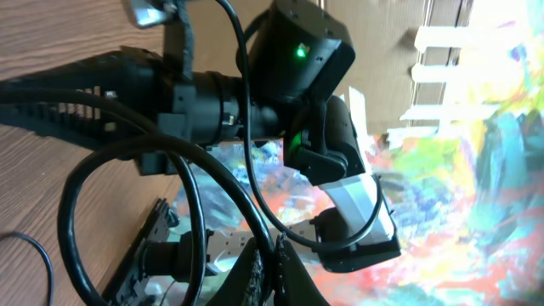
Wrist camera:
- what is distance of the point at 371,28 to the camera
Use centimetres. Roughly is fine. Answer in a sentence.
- It's roughly 83 cm from the lens.
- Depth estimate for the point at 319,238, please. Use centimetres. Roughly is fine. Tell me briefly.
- Roughly 44 cm.
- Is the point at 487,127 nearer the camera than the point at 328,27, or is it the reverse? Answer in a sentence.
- The point at 328,27 is nearer the lens.
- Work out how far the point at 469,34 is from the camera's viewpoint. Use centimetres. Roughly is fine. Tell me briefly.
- 83 cm.
